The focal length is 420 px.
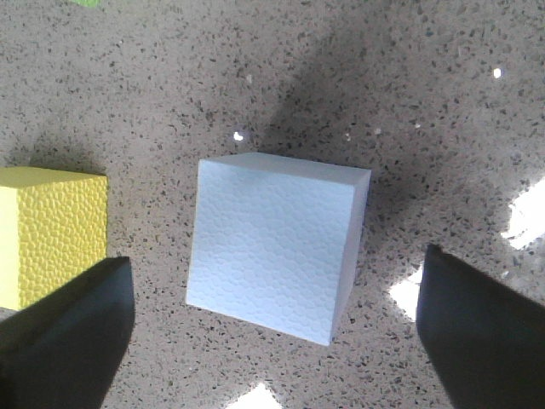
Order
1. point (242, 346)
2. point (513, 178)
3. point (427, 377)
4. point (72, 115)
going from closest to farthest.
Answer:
point (513, 178)
point (427, 377)
point (242, 346)
point (72, 115)

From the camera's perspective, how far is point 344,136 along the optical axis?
201 mm

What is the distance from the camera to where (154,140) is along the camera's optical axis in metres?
0.24

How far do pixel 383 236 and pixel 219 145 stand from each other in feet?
0.32

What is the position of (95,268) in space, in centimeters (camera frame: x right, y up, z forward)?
(-4.0, -1.9, 9.4)

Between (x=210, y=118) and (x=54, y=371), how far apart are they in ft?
0.54

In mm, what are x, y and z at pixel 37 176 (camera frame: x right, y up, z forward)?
(-128, 5, 229)

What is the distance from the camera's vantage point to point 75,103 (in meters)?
0.25

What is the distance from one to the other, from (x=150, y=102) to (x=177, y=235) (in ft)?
0.25

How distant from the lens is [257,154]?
206 mm

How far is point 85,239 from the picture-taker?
0.24 metres

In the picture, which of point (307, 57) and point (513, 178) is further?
point (307, 57)

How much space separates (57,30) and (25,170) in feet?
0.28

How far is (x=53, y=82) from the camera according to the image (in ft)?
0.83

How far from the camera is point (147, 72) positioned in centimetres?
23.3

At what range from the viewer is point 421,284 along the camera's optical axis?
0.10 meters

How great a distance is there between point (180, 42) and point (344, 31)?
0.286 feet

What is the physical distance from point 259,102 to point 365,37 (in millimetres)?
59

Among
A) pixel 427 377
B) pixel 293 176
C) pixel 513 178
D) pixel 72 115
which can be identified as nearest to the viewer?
pixel 293 176

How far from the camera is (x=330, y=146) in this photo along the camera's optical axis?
0.667ft

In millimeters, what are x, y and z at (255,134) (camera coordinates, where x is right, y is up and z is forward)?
(-9, 27, 215)

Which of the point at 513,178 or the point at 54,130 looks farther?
the point at 54,130

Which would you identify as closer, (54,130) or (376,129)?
(376,129)
